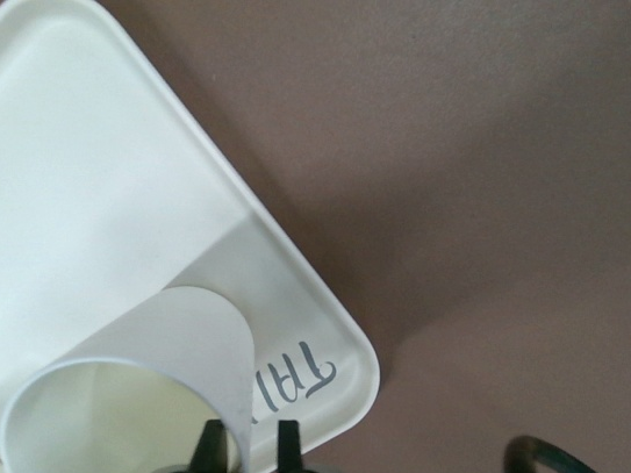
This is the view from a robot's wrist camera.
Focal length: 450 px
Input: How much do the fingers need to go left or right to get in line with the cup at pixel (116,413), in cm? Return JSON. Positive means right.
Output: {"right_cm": -5.7}
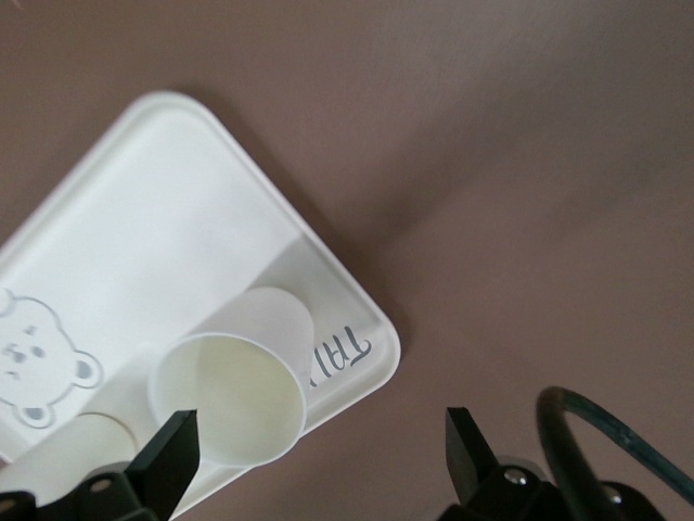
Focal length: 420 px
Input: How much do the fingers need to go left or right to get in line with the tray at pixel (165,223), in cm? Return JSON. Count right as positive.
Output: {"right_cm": -10.2}
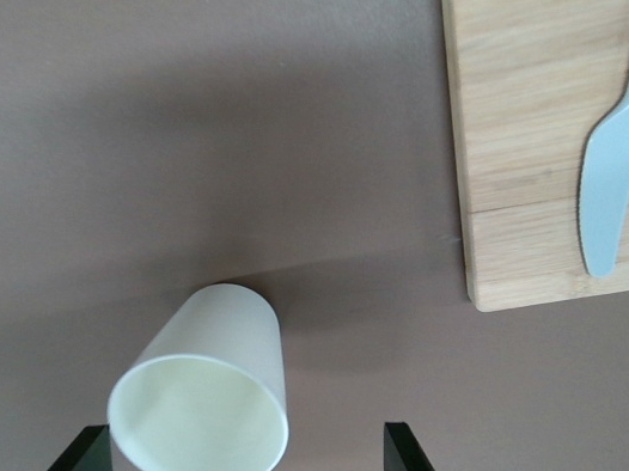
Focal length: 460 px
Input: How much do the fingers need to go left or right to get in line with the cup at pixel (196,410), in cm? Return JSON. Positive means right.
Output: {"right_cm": -2.8}
